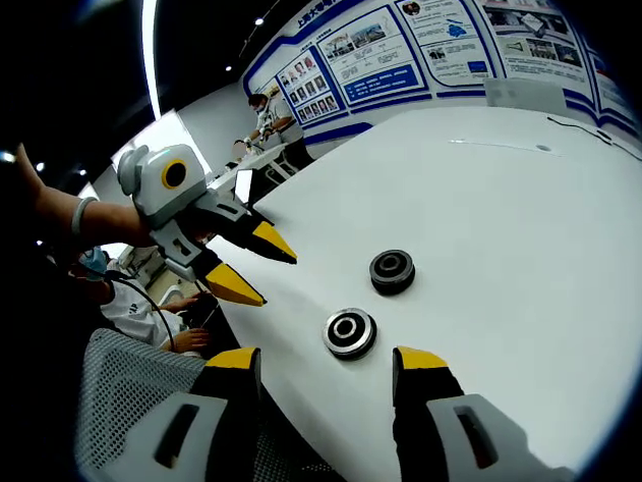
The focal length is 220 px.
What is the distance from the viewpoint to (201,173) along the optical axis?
0.186 m

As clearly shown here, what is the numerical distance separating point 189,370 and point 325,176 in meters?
0.503

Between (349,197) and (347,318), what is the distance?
0.263m

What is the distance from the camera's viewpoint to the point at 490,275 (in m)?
0.148

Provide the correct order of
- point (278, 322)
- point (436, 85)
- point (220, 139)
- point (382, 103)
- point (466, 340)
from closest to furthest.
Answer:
point (466, 340) → point (278, 322) → point (436, 85) → point (382, 103) → point (220, 139)

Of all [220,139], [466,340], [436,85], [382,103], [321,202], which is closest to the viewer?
[466,340]

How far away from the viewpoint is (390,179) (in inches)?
14.67

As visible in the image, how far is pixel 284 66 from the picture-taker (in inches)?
97.78

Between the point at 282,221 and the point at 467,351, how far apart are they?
0.383 metres

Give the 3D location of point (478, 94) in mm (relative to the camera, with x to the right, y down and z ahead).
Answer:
(1442, -1388, 1234)

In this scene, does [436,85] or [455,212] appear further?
[436,85]

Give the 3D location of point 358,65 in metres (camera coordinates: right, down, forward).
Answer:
(0.414, -2.029, 1.851)

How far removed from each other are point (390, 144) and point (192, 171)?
0.542 meters

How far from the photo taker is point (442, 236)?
0.697 ft

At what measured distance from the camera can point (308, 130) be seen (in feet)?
10.661

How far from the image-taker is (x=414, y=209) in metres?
0.274

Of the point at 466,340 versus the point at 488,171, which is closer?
the point at 466,340

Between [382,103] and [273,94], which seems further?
[273,94]

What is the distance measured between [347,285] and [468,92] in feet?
7.417

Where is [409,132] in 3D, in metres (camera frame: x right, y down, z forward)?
(0.280, -0.349, 0.588)

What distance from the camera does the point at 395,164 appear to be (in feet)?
1.378

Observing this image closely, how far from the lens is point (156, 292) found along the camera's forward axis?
8.322 ft

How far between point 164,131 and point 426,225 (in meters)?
4.617
